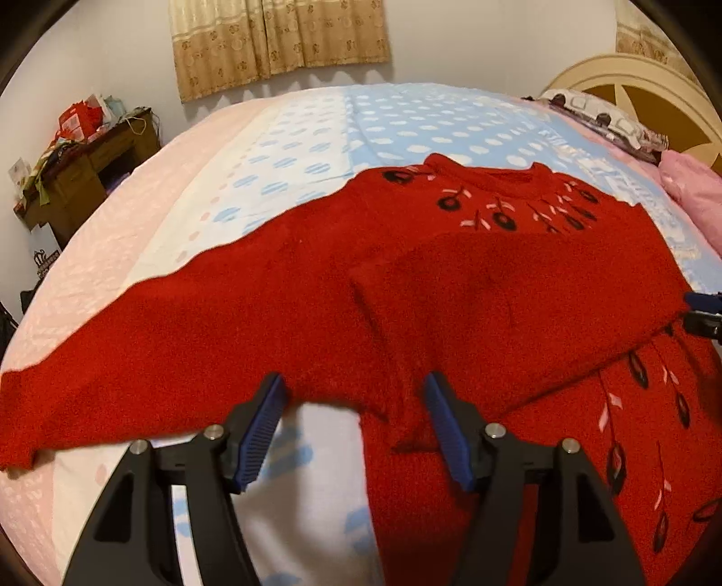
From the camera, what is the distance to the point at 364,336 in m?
0.13

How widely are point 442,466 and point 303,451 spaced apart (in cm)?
6.0

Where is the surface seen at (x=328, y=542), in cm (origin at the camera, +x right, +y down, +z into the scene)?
(-1.0, 9.7, 8.3)

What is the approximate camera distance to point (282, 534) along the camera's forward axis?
0.278 ft

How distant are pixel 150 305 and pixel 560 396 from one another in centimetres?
25.8

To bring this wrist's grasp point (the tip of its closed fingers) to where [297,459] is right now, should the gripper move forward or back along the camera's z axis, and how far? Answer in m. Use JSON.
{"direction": "back", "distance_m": 0.023}

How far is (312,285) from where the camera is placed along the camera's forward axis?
160 millimetres

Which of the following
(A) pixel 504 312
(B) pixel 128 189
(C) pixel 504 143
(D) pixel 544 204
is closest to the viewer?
(A) pixel 504 312

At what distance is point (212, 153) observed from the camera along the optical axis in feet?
1.26

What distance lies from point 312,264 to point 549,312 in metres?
0.15

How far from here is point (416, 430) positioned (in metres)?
0.10

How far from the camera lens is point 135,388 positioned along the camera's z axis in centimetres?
12.1

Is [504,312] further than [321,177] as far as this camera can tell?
No

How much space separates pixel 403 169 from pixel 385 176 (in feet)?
0.09

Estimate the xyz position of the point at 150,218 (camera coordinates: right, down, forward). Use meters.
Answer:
(-0.253, -0.111, 0.263)

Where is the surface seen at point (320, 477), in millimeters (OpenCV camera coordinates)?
(-14, 73, 102)

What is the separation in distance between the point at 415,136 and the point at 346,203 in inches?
9.15

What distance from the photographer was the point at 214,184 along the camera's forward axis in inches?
11.62

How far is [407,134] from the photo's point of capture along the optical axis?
1.154ft

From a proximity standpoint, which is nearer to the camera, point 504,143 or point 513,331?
point 513,331

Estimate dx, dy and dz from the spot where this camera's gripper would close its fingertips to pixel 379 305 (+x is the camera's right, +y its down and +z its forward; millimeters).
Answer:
(13, -36, 5)

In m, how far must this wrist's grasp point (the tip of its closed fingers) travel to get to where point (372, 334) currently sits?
0.02

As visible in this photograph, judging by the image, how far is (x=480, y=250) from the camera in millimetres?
152

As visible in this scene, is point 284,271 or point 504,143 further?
point 504,143

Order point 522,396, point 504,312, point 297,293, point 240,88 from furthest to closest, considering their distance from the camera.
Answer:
point 240,88
point 297,293
point 504,312
point 522,396

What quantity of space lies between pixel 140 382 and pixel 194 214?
0.20 m

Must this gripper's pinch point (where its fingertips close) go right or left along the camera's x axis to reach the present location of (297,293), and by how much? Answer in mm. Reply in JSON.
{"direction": "left", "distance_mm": 32}
